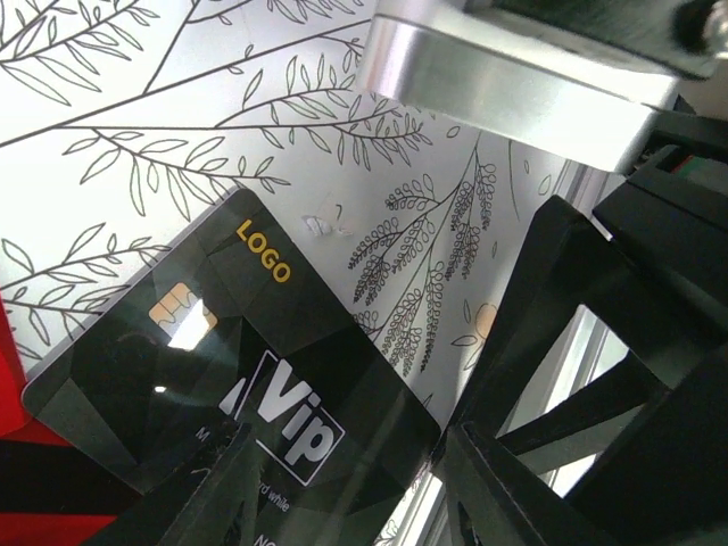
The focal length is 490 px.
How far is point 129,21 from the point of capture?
0.273ft

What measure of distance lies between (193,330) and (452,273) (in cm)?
7.2

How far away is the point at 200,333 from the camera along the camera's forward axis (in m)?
0.093

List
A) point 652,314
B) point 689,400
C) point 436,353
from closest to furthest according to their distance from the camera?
point 689,400 < point 652,314 < point 436,353

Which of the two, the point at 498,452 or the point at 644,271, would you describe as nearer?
the point at 498,452

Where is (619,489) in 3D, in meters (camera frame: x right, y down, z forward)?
(0.036, 0.031, 0.071)

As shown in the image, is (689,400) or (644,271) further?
(644,271)

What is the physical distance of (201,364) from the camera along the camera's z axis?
93 millimetres

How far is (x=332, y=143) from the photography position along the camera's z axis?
0.362 feet

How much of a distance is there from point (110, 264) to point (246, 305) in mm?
26

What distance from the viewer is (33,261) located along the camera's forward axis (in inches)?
2.99

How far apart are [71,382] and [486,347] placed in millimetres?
91

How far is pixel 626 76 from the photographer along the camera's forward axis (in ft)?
0.183

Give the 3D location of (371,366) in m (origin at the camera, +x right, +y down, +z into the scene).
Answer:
(0.002, 0.023, 0.119)

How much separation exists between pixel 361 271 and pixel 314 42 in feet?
0.170

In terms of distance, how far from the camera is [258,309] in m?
0.100

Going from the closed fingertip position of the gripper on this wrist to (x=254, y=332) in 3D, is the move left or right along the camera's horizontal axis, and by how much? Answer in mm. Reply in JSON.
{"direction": "left", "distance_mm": 20}

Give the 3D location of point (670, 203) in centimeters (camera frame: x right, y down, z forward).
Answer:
(5.4, -1.2, 8.9)

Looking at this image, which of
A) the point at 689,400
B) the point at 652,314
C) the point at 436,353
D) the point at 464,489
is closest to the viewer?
the point at 689,400

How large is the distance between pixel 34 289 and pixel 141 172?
0.026m

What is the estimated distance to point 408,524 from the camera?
0.128 meters

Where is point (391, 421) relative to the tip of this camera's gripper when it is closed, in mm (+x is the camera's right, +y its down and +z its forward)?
(9, 3, 28)

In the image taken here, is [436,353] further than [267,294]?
Yes

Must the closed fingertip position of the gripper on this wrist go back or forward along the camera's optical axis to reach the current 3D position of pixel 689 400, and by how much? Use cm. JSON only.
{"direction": "back", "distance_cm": 2.9}

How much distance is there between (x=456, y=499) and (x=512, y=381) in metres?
0.037

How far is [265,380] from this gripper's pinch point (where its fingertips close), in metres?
0.023

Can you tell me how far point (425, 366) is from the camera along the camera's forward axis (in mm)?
131
